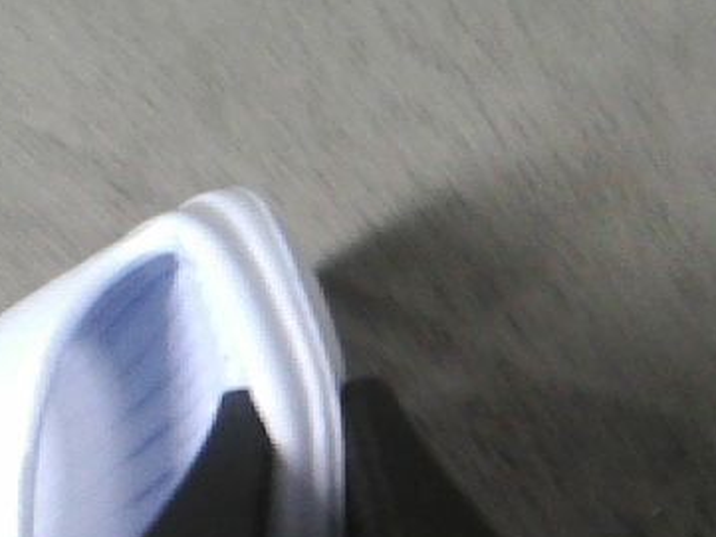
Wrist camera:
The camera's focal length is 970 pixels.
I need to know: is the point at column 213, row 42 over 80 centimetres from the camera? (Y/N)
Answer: N
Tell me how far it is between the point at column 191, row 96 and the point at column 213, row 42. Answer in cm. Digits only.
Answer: 2.0
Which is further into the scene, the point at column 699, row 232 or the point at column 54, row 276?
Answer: point at column 54, row 276
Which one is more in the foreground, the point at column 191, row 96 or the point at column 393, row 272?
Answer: point at column 393, row 272
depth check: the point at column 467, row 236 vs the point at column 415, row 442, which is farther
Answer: point at column 467, row 236
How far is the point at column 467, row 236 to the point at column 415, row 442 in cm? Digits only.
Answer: 15.4
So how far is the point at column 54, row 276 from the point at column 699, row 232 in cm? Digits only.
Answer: 22.4
